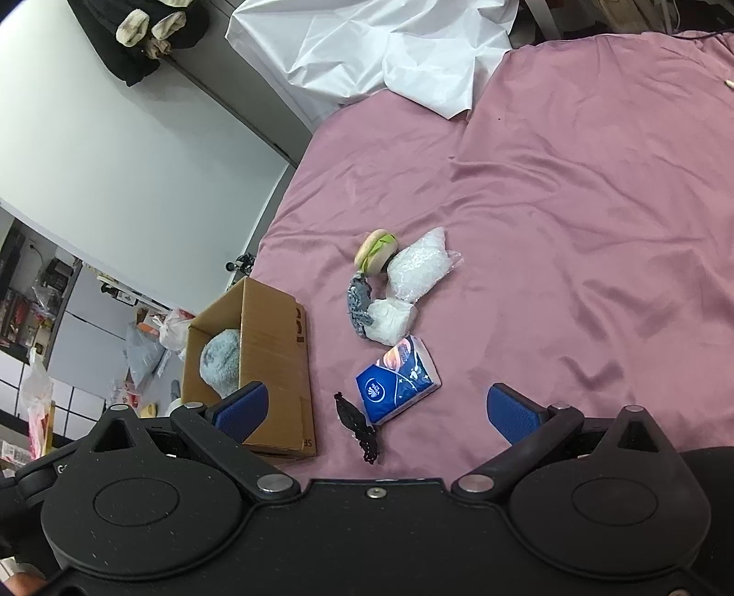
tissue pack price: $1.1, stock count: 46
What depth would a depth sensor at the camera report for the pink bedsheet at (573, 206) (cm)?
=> 25.6 cm
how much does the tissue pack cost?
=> the tissue pack costs $1.1.
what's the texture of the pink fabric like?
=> wrinkled and creased
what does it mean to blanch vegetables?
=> boil briefly, then chill in ice water
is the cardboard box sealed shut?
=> no, it's open
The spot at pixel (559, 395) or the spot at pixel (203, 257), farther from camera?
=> the spot at pixel (203, 257)
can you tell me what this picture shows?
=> a gripper is over a wrinkled pink cloth with a cardboard box, a blue and white packet, clear plastic bundles and a few other small items on it.
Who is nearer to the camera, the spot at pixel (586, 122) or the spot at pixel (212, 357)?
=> the spot at pixel (586, 122)
